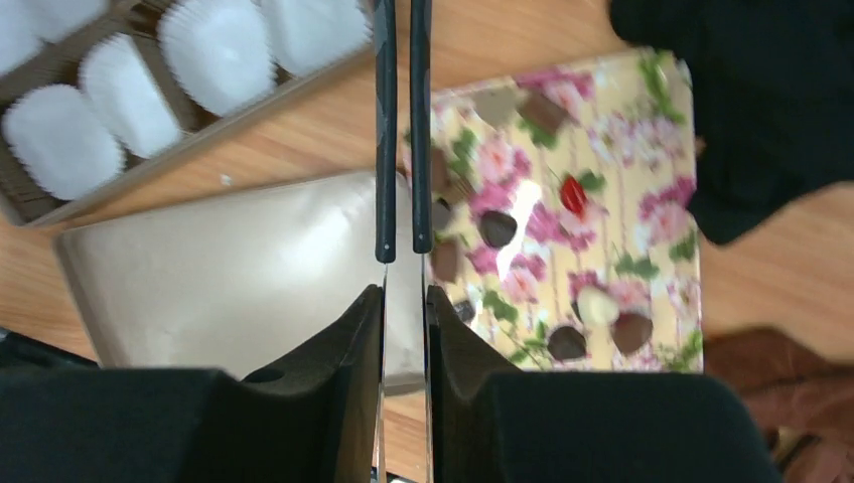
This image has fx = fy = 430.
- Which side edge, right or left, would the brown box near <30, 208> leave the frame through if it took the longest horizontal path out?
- Right
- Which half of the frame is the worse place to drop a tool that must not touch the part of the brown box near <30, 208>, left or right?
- Left
